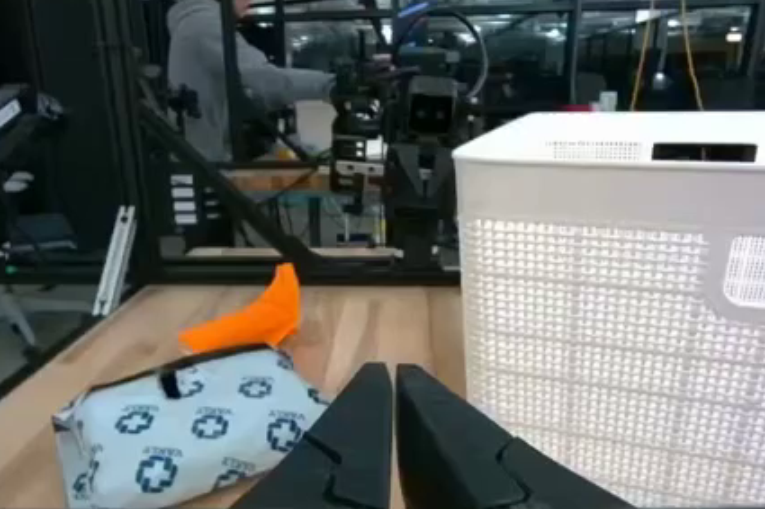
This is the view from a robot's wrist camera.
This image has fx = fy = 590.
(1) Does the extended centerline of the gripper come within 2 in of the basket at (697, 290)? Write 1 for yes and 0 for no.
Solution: 0
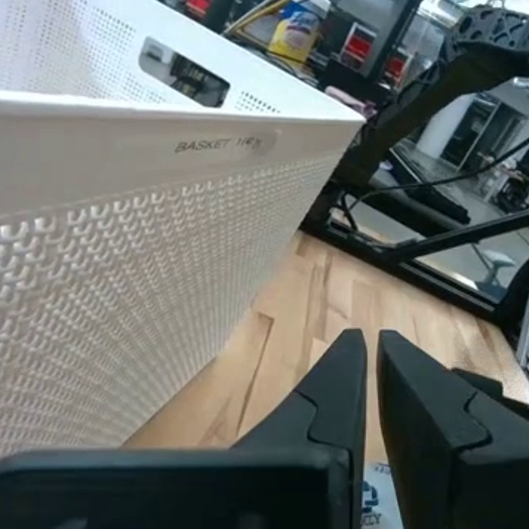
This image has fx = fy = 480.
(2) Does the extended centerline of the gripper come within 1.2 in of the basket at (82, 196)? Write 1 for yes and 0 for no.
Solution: 0
